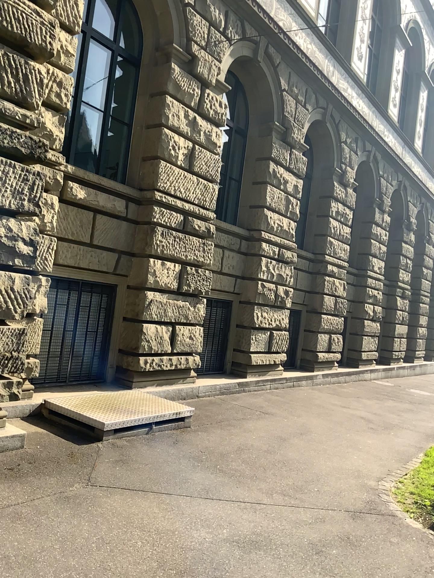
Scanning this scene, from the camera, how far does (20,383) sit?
4719 millimetres

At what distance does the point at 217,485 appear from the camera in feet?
13.8

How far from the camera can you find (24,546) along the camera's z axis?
9.62ft

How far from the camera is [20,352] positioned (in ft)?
15.1

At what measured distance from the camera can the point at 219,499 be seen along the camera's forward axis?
396 centimetres

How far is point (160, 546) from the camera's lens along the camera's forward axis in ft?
10.3

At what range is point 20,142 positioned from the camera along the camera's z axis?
4.49 m

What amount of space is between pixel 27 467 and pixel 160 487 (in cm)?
113

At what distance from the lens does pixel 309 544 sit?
11.1ft

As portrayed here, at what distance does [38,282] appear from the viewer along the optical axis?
187 inches

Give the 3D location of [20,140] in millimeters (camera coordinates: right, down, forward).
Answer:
(-1829, -1334, 4496)

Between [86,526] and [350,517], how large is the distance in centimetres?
205

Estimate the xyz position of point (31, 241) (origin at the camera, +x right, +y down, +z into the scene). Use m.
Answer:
(-1.80, -0.40, 4.71)

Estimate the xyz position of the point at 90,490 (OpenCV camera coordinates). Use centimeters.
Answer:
(-100, 164, 381)
